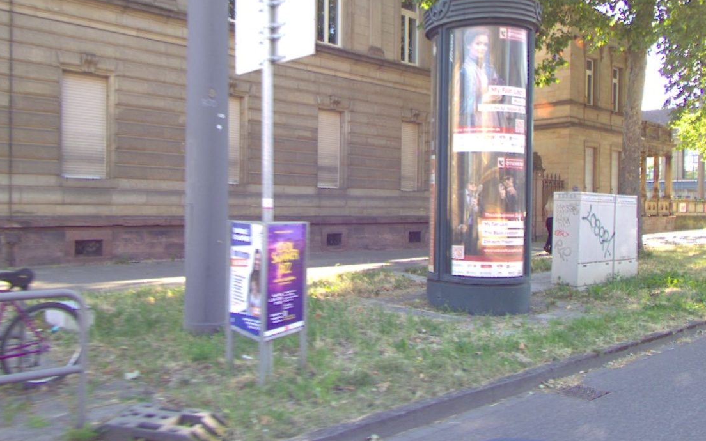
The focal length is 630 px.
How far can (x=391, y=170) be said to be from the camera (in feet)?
63.0

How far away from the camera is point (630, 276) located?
40.5 feet

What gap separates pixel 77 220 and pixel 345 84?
8402 mm

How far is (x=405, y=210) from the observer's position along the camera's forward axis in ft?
64.8

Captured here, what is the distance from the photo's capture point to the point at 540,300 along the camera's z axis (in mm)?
10185

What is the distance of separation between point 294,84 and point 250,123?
1.79 m

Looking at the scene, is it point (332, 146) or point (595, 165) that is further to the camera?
point (595, 165)

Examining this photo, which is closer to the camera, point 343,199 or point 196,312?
point 196,312

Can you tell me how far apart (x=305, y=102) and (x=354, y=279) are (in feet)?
24.0

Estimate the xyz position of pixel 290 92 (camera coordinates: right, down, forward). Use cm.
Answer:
(-164, -322, 1647)

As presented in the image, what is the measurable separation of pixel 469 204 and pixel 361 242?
30.7 feet

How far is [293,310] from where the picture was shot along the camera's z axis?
7747 millimetres

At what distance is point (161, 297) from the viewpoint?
818 cm

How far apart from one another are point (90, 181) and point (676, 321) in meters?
10.7

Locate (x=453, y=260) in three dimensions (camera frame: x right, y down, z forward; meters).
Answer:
(1.42, 0.55, 9.21)

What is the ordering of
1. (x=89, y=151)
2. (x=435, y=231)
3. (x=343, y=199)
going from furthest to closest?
(x=343, y=199), (x=89, y=151), (x=435, y=231)

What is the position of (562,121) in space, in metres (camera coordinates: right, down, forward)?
(8.74, -4.02, 27.23)

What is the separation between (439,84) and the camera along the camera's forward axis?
930 centimetres

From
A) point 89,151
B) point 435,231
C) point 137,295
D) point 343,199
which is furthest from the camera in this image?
point 343,199

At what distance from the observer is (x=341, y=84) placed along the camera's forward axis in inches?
697

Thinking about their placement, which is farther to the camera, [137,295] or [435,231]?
[435,231]

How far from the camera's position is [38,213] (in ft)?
39.4

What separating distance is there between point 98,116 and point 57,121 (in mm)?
1076
